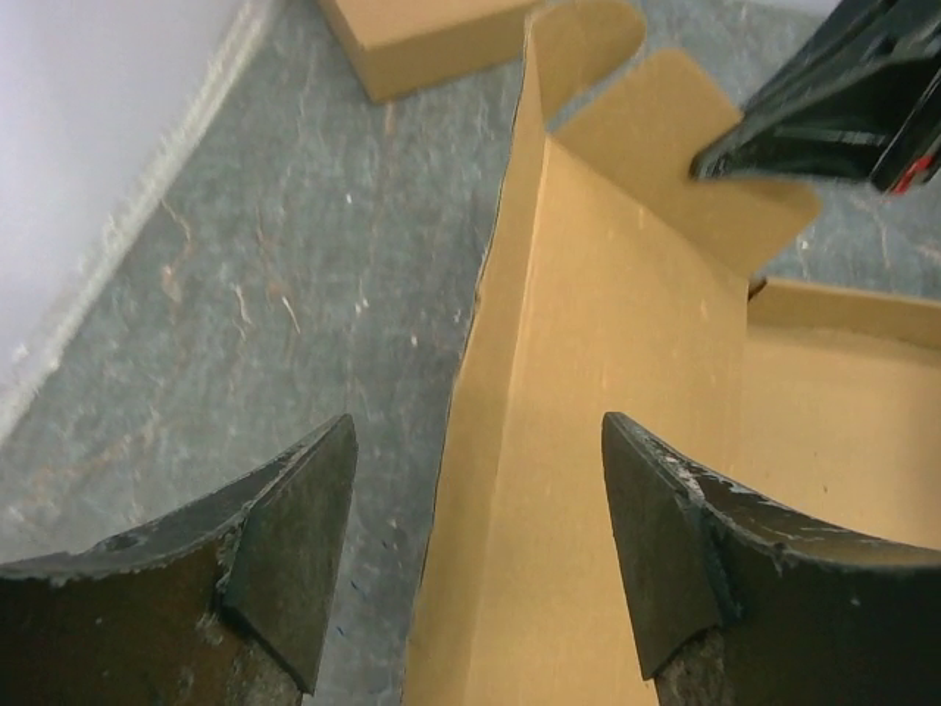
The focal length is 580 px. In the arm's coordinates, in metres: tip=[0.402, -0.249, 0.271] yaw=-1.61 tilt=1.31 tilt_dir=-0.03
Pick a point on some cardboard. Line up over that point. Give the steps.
Cardboard: at (615, 309)
Where the gripper would land: (475, 460)
Gap right in the image ≈ 0.062 m
Gap up in the image ≈ 0.081 m
Image right, in the arm's axes = (cos(yaw), sin(yaw)) = (cos(-1.61), sin(-1.61)) = (-0.039, -0.999)
Image up, in the arm's axes = (-sin(yaw), cos(yaw)) = (0.999, -0.039)
Move = gap right × image right + gap up × image up = 0.062 × (-0.039, -0.999) + 0.081 × (0.999, -0.039) = (0.079, -0.065) m
Target = tip + move = (0.402, -0.249) + (0.079, -0.065) = (0.481, -0.314) m
Distance to move = √(0.079² + (-0.065)²) = 0.102 m
Lined up already (within 0.02 m)? 0.102 ≥ 0.02, so no
